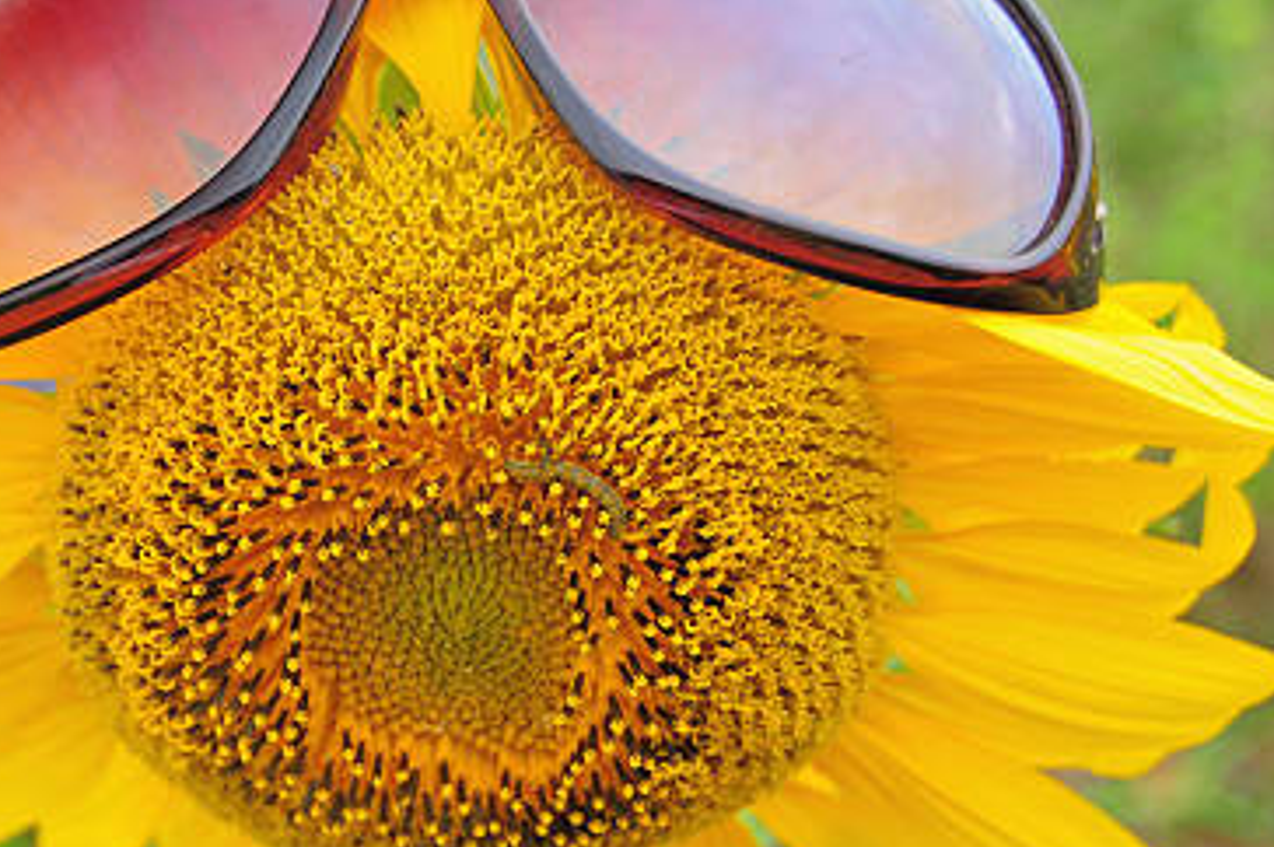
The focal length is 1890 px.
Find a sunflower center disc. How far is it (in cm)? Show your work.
Location: (470, 519)
Endpoints: (64, 498), (883, 540)
Apparent span = sqrt((883 - 64)^2 + (540 - 498)^2) = 820 px
Physical span ≈ 9.7 cm
Distance = focal length * physical span / apparent span = 1890 * 9.7 / 820 = 22.4 cm
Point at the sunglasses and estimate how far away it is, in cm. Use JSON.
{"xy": [593, 1], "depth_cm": 21.9}
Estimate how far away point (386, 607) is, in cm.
22.9
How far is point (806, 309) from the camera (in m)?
0.23
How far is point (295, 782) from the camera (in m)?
0.23
